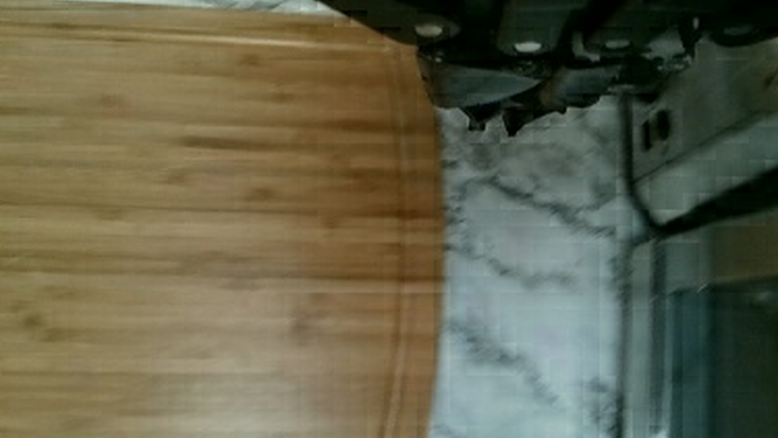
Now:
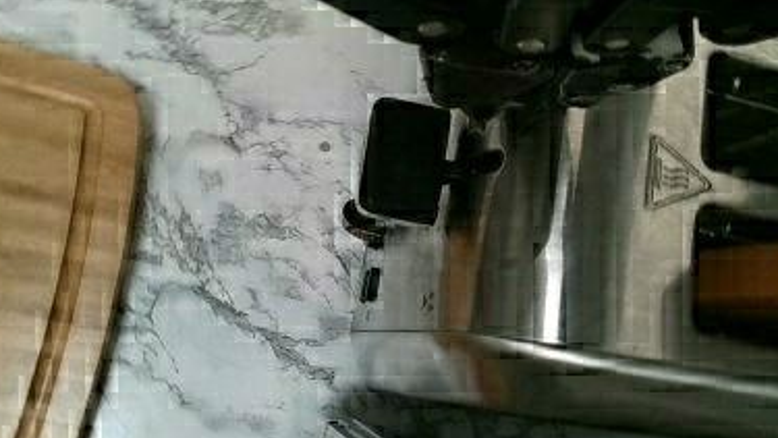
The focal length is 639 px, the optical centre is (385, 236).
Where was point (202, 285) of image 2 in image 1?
[492, 178]
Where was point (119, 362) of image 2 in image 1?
[448, 248]
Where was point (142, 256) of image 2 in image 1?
[443, 164]
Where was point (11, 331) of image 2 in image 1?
[375, 231]
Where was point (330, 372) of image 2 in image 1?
[612, 229]
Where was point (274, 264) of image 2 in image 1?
[544, 151]
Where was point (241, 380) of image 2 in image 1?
[542, 247]
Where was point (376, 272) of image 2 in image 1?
[659, 120]
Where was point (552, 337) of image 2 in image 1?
out of view
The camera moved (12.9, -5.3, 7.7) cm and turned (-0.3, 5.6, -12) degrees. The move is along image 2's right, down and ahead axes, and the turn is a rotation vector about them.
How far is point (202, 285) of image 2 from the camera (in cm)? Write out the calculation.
In image 1: (492, 178)
Lens distortion: small
Corrected for the turn = (492, 178) rotated by (0.3, -5.6, 12) degrees = (439, 192)
Disparity in x = 439 − 202 = 237 px
Pixels from centre = 439 − 385 = 54 px
Depth = (focal length × move right − pixels from centre × move ahead) / disparity = (639 × 12.9 − 54 × 7.7) / 237 = (8243.1 − 415.8) / 237 = 7827.3 / 237 = 33.0 cm
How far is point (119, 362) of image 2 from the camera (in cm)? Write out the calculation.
In image 1: (448, 248)
Lens distortion: small
Corrected for the turn = (448, 248) rotated by (0.3, -5.6, 12) degrees = (382, 251)
Disparity in x = 382 − 119 = 263 px
Pixels from centre = 382 − 385 = -3 px
Depth = (focal length × move right − pixels from centre × move ahead) / disparity = (639 × 12.9 − (-3) × 7.7) / 263 = (8243.1 − (-23.1)) / 263 = 8266.2 / 263 = 31.4 cm
